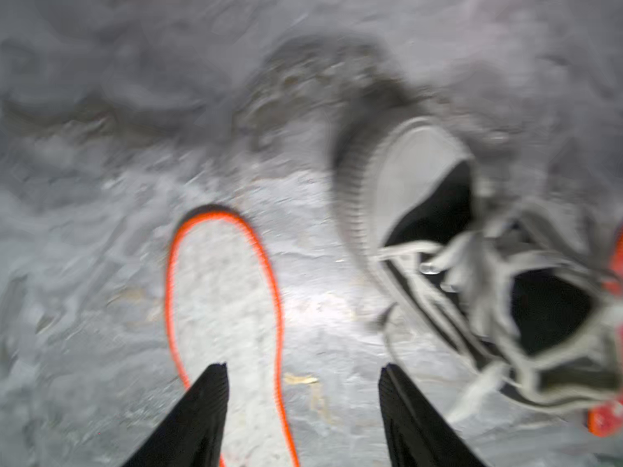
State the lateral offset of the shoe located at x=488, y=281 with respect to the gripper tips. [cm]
9.4 cm right.
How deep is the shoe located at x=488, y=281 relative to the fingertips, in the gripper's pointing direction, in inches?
2.0 in.
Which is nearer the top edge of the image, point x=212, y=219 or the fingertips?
Point x=212, y=219.
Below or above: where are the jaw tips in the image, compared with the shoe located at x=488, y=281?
Below.
